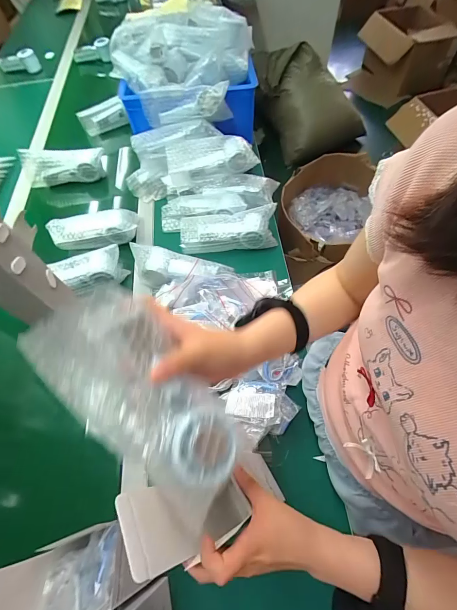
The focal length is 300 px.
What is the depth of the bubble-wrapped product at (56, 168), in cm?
82.0
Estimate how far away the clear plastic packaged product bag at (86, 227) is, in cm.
71.1
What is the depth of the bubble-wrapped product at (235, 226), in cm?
67.8
